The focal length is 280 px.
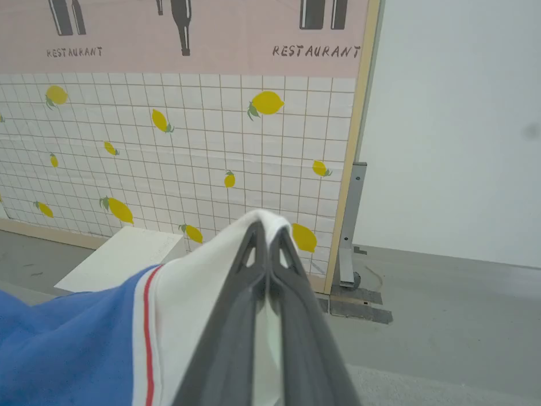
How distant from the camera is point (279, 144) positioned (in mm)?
684

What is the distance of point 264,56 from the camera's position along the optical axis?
599 millimetres

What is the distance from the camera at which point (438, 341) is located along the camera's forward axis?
29.87 inches

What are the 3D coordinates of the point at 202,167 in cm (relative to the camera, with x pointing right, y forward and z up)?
(-18.5, 76.0, 9.8)

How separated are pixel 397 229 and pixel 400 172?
197 mm

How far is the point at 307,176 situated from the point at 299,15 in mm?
341

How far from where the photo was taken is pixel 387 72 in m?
0.724

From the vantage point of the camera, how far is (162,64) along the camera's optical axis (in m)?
0.648

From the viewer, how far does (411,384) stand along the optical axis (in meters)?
0.327

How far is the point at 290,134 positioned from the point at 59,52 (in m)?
0.630

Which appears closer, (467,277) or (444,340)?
(444,340)

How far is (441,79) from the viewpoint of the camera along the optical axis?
2.327 ft

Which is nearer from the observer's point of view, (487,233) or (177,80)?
(177,80)

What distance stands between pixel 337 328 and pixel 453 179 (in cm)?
53.2

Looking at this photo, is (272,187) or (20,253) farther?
(20,253)

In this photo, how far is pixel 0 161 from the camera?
921mm

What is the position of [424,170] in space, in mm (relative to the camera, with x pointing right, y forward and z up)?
(440, 825, 93)
